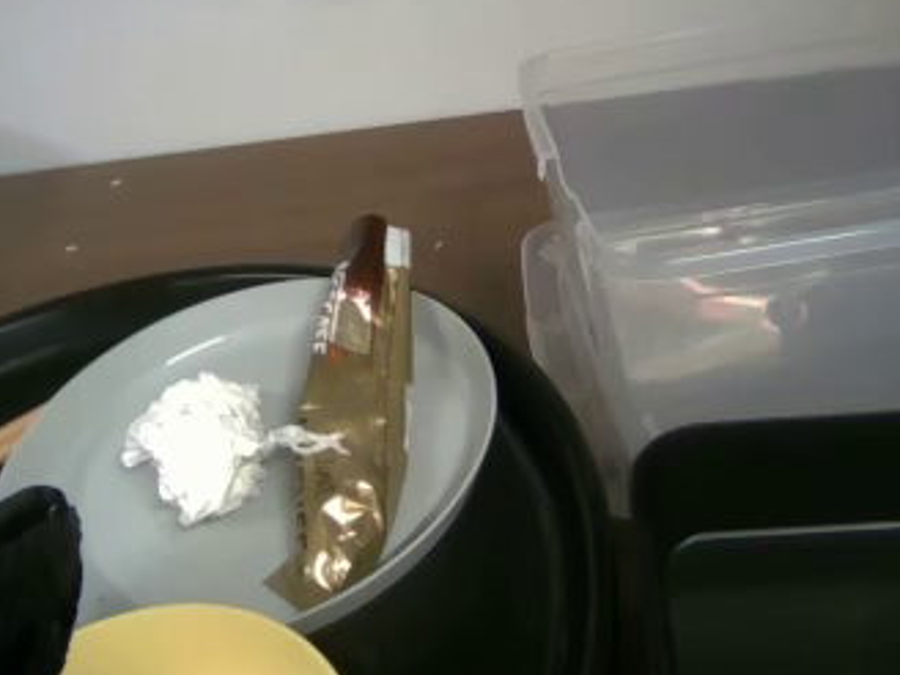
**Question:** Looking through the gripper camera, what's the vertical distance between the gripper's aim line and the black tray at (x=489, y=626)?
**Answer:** Seen from the wrist camera, the black tray at (x=489, y=626) sits off the gripper axis vertically, at 160 millimetres down.

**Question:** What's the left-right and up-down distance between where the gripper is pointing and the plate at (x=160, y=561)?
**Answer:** To face the plate at (x=160, y=561) head-on, the hand should translate 119 millimetres to the left and 170 millimetres down.

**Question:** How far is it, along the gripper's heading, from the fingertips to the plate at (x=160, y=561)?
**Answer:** Counting only the direction the gripper points, the plate at (x=160, y=561) is ahead of the jaw tips by 159 millimetres.

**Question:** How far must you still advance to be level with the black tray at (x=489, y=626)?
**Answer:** Moving straight along its axis, the tool tip reaches the level of the black tray at (x=489, y=626) after 125 millimetres.

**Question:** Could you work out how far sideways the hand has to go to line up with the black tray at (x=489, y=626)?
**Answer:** Measured sideways from the fingers, the position of the black tray at (x=489, y=626) is 3 millimetres to the left.

